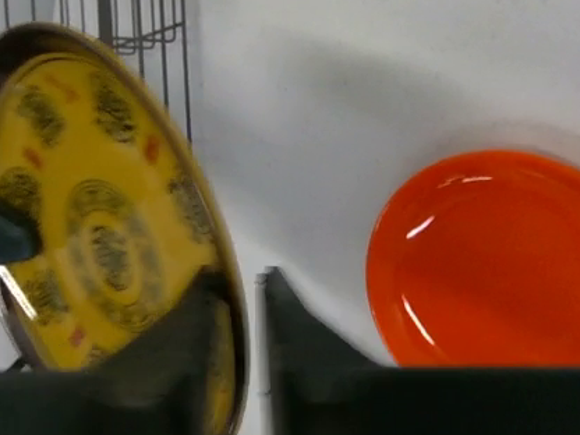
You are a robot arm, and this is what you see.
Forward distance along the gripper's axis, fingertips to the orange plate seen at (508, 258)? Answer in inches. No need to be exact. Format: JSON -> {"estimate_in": 3}
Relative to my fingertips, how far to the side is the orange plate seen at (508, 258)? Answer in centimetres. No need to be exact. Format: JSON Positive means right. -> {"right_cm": 14}
